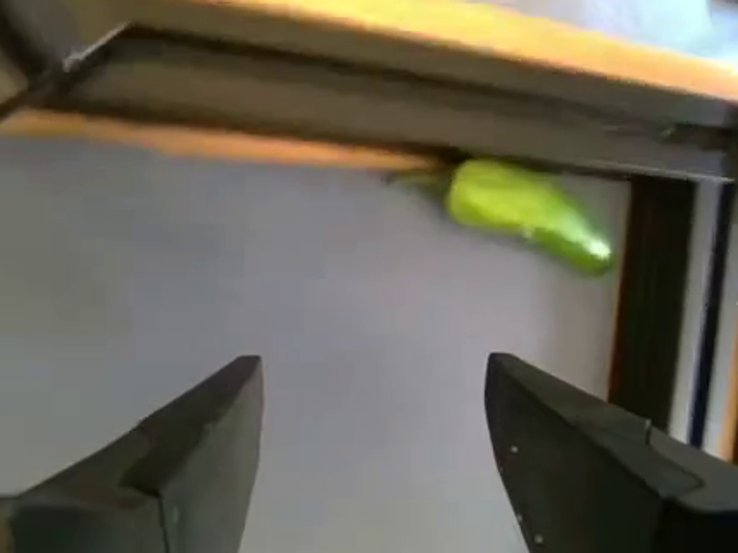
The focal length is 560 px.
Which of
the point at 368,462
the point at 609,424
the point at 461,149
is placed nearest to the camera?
the point at 609,424

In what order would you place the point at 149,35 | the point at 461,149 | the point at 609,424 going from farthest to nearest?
the point at 461,149, the point at 149,35, the point at 609,424

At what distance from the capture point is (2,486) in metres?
0.112

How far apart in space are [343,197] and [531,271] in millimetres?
57

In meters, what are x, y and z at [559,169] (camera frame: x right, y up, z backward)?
(0.045, 0.026, -0.138)

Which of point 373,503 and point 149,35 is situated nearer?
point 149,35

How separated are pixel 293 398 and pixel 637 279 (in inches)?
3.78

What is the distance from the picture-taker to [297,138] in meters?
0.122

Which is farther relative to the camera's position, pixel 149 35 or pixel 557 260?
pixel 557 260

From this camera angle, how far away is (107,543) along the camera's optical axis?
0.046m

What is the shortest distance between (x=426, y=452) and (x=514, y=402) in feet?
0.180

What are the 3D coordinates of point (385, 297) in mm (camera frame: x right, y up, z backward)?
(4, -5, -141)

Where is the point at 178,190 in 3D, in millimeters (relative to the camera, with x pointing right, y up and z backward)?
(-42, 19, -120)

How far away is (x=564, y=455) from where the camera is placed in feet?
0.268

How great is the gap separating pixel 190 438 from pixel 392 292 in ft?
0.263

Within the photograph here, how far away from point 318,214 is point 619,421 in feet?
0.262

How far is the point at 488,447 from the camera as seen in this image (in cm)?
15.7

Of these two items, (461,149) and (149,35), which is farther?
(461,149)

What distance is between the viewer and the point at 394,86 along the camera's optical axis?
4.59 inches

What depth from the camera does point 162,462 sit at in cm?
6.2

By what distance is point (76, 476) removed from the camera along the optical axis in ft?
0.194

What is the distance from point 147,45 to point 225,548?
0.087 metres

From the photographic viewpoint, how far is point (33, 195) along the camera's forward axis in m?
0.110
